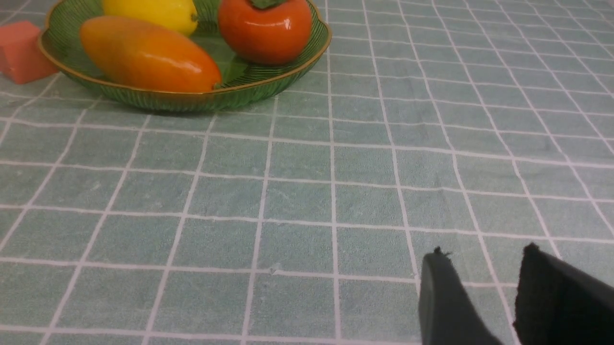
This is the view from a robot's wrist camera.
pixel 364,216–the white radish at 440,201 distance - no white radish in this image
pixel 537,108 minus the plate at 192,97 depth - 8.8 centimeters
